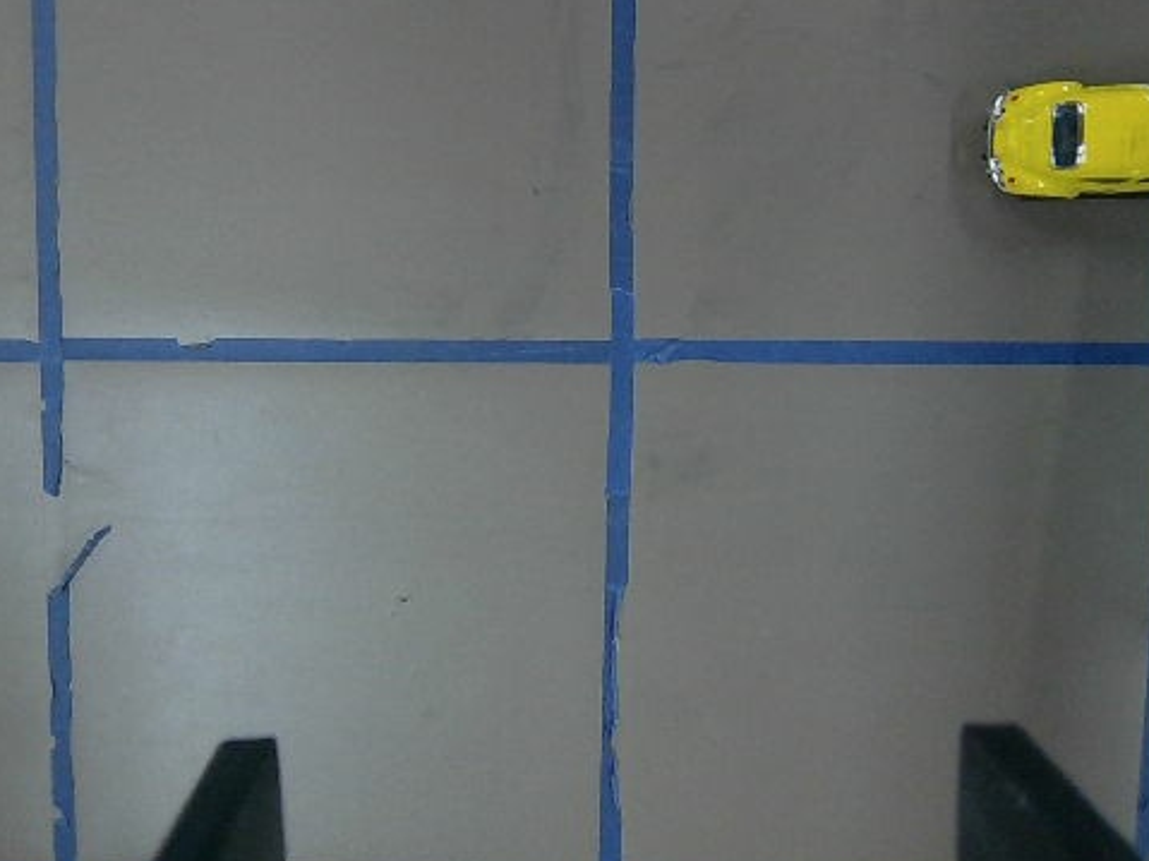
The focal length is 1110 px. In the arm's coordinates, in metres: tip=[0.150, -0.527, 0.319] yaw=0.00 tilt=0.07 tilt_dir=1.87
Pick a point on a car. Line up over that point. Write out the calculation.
Car: at (1061, 137)
Going straight down, the gripper lands at: (576, 464)
Gap right in the image ~ 0.193 m
Gap up in the image ~ 0.131 m
Image right, in the arm's axes = (cos(yaw), sin(yaw)) = (cos(0.00), sin(0.00)) = (1.000, 0.000)
Image up, in the arm's axes = (-sin(yaw), cos(yaw)) = (0.000, 1.000)
Move = gap right * image right + gap up * image up = 0.193 * (1.000, 0.000) + 0.131 * (0.000, 1.000) = (0.193, 0.131) m
Goal = tip + move = (0.150, -0.527) + (0.193, 0.131) = (0.343, -0.396) m
Distance to move = sqrt(0.193**2 + 0.131**2) = 0.233 m
Lined up before moving (within 0.02 m)? 0.233 >= 0.02, so no
